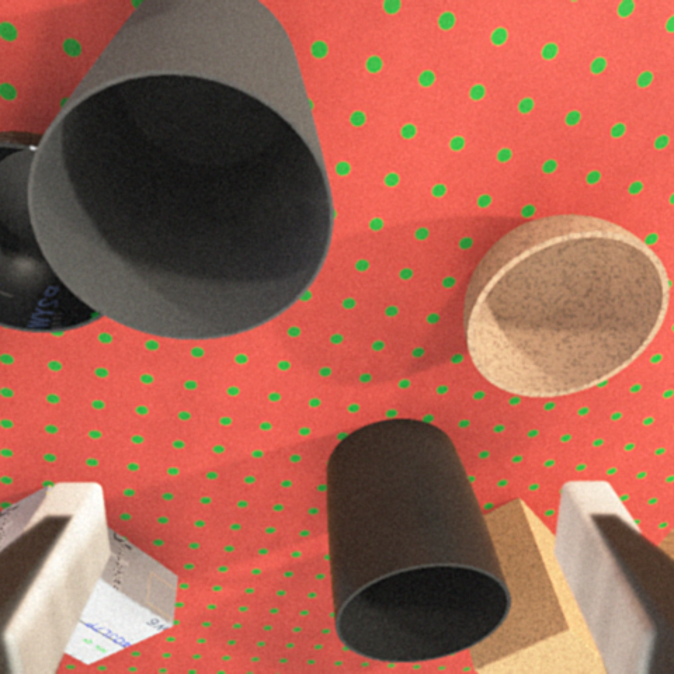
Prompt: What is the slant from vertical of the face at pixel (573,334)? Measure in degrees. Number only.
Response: 29

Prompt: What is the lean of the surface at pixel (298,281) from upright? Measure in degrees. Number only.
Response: 1

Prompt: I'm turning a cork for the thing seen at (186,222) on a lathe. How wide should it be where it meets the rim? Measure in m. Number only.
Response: 0.081

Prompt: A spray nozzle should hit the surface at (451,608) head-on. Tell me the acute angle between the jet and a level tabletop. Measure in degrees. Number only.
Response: 1

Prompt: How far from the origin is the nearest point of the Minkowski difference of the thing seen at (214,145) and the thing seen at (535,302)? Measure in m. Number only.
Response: 0.102

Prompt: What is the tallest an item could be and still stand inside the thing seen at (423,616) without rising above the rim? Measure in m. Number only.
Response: 0.099

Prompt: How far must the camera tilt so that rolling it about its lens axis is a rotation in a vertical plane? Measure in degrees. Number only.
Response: 52

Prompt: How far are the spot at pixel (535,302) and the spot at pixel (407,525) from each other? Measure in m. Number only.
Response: 0.138

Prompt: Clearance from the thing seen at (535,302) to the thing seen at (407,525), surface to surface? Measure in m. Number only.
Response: 0.069

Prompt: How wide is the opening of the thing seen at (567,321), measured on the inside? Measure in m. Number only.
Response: 0.092

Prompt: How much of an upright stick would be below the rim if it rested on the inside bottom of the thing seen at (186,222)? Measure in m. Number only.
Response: 0.126

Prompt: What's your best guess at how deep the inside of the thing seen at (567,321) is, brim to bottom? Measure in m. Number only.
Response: 0.042

